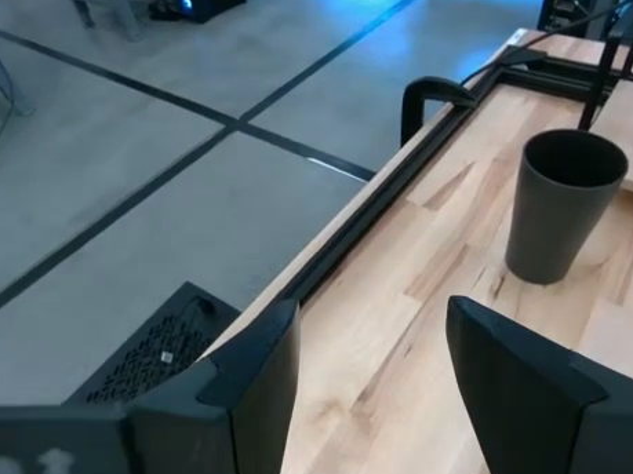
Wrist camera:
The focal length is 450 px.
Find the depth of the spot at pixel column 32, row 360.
about 1.46m

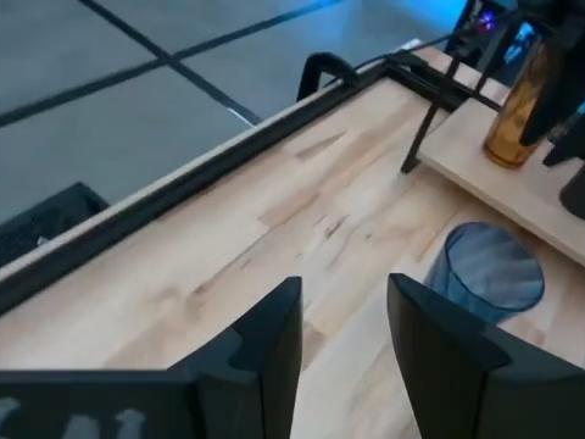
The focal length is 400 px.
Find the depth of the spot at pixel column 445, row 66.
about 0.78m

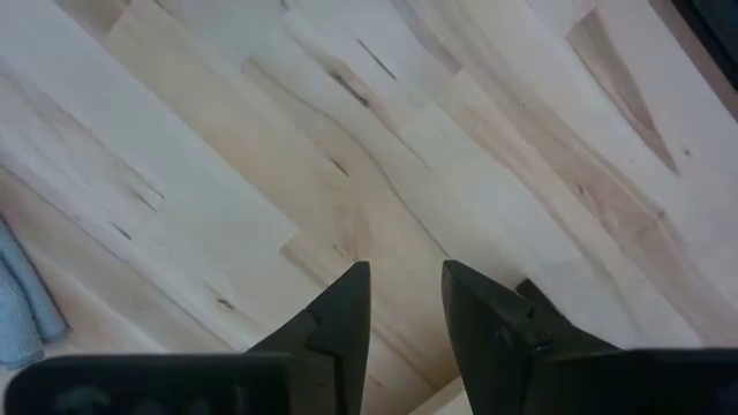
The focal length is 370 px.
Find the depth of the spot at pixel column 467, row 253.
about 0.23m

